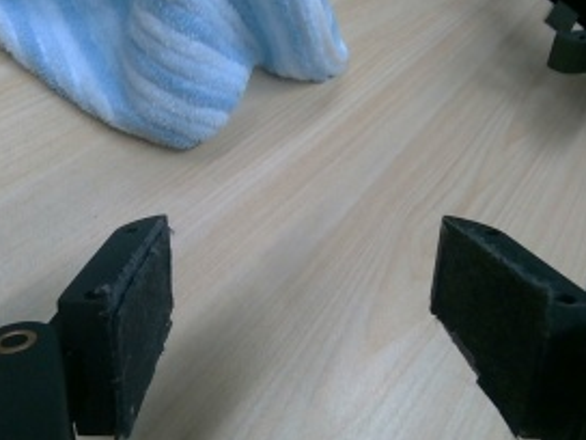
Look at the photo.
The point at (227, 132) is farther from the camera than the point at (218, 348) by four centimetres.
The actual distance between the point at (218, 348) and the towel located at (162, 35) is close to ten centimetres.
The depth of the towel located at (162, 35) is fourteen centimetres.
